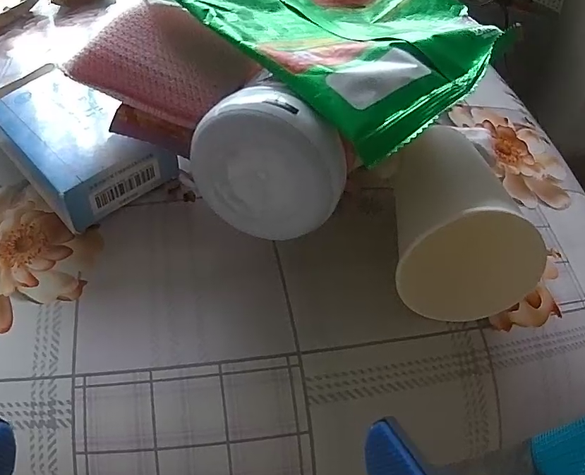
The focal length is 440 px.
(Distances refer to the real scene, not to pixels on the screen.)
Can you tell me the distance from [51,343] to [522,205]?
309mm

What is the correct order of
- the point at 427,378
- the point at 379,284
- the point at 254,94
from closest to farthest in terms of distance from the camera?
1. the point at 254,94
2. the point at 427,378
3. the point at 379,284

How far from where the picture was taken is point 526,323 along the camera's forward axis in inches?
8.68

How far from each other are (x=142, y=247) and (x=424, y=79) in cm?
15.9

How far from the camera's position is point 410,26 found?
21.4cm

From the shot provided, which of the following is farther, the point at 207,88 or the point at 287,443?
the point at 207,88

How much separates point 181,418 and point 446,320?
132 millimetres

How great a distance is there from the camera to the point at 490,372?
199mm

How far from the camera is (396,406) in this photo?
0.595 feet

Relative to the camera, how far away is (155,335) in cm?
18.5

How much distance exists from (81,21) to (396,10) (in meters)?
0.343

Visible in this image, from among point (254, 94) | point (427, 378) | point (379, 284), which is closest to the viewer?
point (254, 94)

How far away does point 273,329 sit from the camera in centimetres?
19.6

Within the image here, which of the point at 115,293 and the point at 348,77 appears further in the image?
the point at 115,293

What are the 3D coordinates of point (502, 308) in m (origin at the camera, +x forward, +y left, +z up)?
(0.198, -0.107, -0.030)

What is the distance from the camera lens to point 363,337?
0.200 metres

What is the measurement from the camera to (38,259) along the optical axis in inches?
7.95

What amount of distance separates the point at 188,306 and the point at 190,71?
12.4cm

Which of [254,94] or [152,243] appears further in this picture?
[152,243]

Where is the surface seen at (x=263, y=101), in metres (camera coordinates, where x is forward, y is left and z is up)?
(0.158, 0.009, 0.051)

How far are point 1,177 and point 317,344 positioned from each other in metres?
0.224

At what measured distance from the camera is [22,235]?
211 millimetres

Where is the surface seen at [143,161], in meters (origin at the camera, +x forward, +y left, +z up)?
(0.216, 0.076, 0.042)
